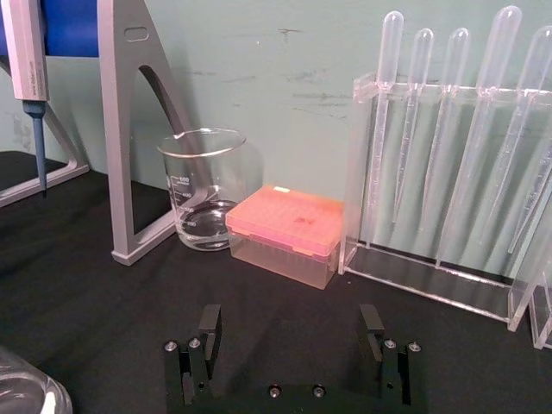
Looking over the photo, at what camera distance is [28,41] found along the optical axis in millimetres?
330

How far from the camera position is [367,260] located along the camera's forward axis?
13.99 inches

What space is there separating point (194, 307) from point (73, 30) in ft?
0.950

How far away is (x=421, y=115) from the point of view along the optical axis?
0.977 ft

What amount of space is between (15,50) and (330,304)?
1.273 ft

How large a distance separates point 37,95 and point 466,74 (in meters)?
0.404

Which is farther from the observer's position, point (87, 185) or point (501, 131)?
point (87, 185)

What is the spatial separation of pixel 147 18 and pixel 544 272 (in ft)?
1.326

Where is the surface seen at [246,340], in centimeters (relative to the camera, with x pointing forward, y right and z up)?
(27.4, -2.2, -10.8)

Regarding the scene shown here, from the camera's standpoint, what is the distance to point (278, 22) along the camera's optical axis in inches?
12.89

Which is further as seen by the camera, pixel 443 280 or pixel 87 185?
pixel 87 185

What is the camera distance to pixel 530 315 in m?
0.283

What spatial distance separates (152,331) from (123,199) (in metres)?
0.134

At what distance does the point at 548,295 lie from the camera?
0.257 m

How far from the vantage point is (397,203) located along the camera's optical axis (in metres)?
0.345

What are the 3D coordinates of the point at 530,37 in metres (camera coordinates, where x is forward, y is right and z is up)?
(0.242, 0.184, 0.122)

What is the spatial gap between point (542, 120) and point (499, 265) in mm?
141

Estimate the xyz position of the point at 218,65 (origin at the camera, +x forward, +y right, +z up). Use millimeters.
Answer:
(382, -62, 161)

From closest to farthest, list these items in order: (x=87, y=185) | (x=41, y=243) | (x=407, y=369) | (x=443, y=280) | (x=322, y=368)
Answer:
(x=407, y=369)
(x=322, y=368)
(x=443, y=280)
(x=41, y=243)
(x=87, y=185)

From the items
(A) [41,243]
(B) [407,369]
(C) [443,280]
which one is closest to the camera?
(B) [407,369]

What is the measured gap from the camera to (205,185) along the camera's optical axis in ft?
1.113

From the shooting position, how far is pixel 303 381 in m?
0.242

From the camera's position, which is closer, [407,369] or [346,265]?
[407,369]
